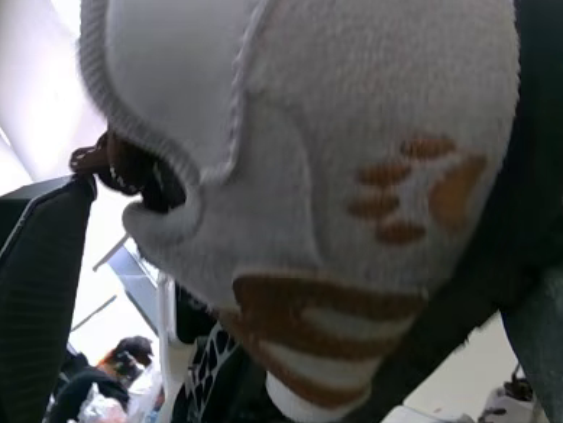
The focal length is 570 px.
<question>Based on this photo, what's the distance between pixel (9, 345) and pixel (60, 329)? Report lengths in cm. Return JSON.</question>
<answer>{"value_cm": 1.4}</answer>
<question>If I'm looking through this camera, how far away is pixel (502, 148)? Report lengths in cm. Return JSON.</question>
<answer>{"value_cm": 7.3}</answer>
<question>How far away from the viewer does pixel (320, 78) sit? Report lengths in cm. Return JSON.</question>
<answer>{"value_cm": 6.8}</answer>
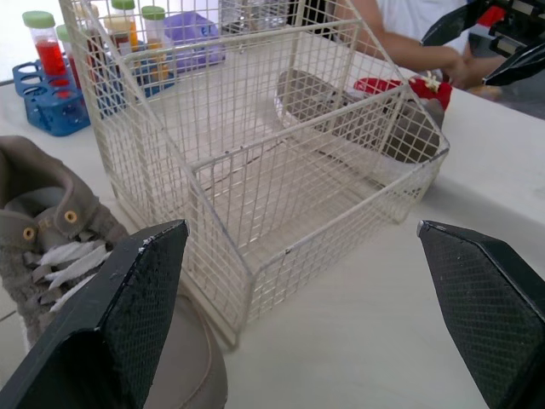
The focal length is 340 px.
<question>Based on this photo, what's the distance between pixel (63, 62) and pixel (71, 202)? Report lengths in cm. Return JSON.</question>
<answer>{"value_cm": 29.6}</answer>
<question>If I'm looking through this camera, how far away is pixel (529, 201)? Report lengths in cm. Return JSON.</question>
<answer>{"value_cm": 45.6}</answer>
<question>How far away from the viewer does pixel (392, 124) sit? Report lengths in cm. Return JSON.</question>
<answer>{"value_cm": 38.3}</answer>
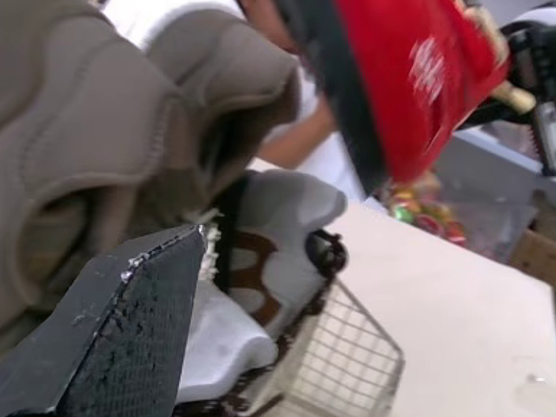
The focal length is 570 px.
<question>Based on this photo, what's the distance between pixel (91, 396) and pixel (172, 25)? Report lengths in cm. Return JSON.</question>
<answer>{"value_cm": 23.8}</answer>
<question>If I'm looking through this camera, how far away is pixel (533, 65)? Report lengths in cm. Return JSON.</question>
<answer>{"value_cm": 28.4}</answer>
<question>How far away from the viewer does pixel (172, 25) sit? Report lengths in cm. Return JSON.</question>
<answer>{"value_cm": 27.5}</answer>
